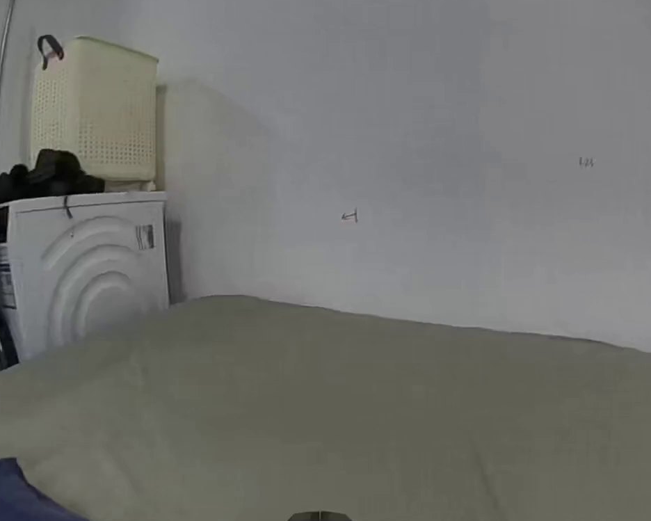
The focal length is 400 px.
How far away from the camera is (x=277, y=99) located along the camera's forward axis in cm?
118.5

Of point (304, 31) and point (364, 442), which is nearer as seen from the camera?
point (364, 442)

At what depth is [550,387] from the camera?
1.891 feet

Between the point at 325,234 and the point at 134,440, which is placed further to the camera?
the point at 325,234

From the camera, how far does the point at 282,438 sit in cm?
42.9

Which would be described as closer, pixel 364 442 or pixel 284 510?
pixel 284 510

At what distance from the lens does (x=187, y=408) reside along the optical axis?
1.620 feet

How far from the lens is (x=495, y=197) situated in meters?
0.984

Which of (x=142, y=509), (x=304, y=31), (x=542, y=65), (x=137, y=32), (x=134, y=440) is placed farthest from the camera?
(x=137, y=32)

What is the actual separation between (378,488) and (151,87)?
1.378 m

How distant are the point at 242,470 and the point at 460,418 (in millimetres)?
295

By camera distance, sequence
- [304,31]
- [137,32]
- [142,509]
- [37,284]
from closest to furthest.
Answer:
[142,509]
[37,284]
[304,31]
[137,32]

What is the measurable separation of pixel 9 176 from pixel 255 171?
2.372 ft

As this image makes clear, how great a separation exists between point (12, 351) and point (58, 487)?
665 millimetres

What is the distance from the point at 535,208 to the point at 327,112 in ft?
2.083

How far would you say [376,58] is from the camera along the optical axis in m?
1.064

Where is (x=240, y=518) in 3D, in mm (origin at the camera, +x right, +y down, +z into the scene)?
(-77, 224, 291)

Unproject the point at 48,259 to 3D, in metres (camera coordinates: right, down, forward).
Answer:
(-0.669, -0.033, 0.815)

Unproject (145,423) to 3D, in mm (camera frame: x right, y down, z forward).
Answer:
(-236, 203, 447)

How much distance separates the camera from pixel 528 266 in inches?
37.96

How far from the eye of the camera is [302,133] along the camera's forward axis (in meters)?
1.167

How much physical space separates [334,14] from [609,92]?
805mm

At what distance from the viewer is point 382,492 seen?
33.1cm
